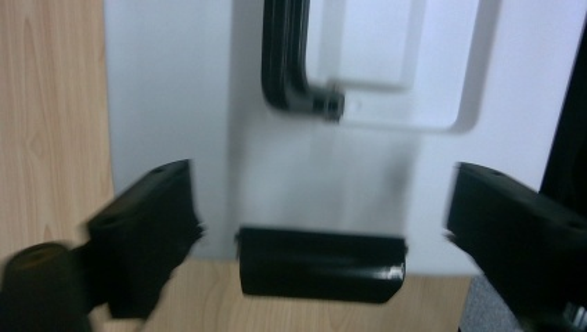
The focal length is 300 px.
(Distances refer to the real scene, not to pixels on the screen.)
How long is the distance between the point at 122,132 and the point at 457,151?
5.16 inches

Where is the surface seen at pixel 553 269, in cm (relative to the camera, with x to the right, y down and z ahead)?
(5.3, 2.1, 6.1)

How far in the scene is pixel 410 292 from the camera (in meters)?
0.291

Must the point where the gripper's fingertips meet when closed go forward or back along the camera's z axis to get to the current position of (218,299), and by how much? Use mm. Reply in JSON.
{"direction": "forward", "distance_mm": 182}

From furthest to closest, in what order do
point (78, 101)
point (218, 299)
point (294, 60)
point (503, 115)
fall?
point (218, 299), point (78, 101), point (503, 115), point (294, 60)

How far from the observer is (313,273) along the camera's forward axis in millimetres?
122

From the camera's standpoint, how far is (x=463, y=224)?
0.089m

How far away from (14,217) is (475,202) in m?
0.368

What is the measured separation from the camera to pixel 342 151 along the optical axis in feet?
0.387

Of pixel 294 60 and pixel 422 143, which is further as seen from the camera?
pixel 422 143

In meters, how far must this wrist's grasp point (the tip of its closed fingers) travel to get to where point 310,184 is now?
0.007

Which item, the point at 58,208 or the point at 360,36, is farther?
the point at 58,208

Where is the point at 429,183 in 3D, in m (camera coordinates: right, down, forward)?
(0.055, 0.007, 0.121)

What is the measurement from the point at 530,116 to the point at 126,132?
0.158 m

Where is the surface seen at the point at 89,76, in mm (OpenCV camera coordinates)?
(-172, -75, 251)

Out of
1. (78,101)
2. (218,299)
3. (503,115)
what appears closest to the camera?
(503,115)

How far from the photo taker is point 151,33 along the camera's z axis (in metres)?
0.107

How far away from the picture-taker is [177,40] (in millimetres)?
108

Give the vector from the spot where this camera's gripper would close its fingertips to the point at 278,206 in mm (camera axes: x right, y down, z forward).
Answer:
(-16, 9, 8)

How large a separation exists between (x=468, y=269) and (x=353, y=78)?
0.095 meters

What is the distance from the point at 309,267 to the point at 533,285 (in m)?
0.074

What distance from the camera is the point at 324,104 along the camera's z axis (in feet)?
0.346

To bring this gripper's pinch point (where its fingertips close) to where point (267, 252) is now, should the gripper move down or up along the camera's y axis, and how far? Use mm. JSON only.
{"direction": "down", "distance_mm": 27}

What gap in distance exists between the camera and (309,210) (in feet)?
0.402

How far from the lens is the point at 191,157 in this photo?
4.59 inches

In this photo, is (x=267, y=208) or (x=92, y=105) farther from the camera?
(x=92, y=105)

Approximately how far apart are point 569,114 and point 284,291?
299 millimetres
